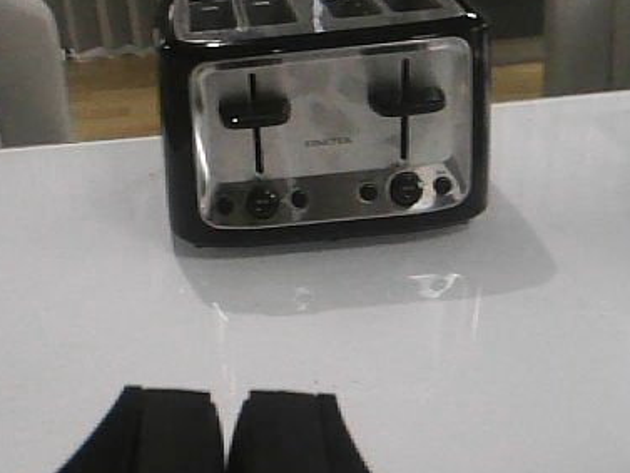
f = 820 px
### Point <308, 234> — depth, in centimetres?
66.9 cm

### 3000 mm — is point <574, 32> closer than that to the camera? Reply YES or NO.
YES

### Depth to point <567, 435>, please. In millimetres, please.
478 mm

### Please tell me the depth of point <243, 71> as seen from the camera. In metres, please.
0.605 m

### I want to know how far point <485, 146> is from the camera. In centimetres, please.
67.4 cm

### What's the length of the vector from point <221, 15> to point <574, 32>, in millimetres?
1210 mm

